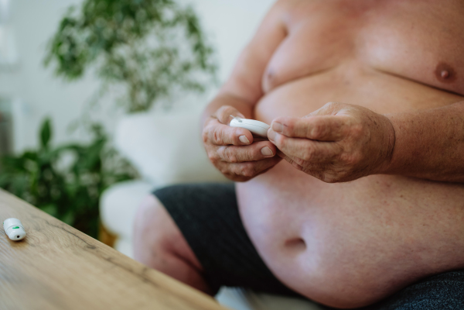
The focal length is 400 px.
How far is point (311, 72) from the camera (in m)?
0.777
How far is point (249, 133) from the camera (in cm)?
55.2
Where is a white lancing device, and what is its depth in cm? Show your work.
Pixel: (251, 125)
Opposite edges: (230, 121), (267, 130)
Size in the image = √((267 − 230)² + (130 − 121)²) = 38 px
Actual size ≈ 5.2 cm
Depth = focal length × actual size ÷ size in the image = 400 × 5.2 ÷ 38 = 54.7 cm
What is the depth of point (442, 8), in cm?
69.0
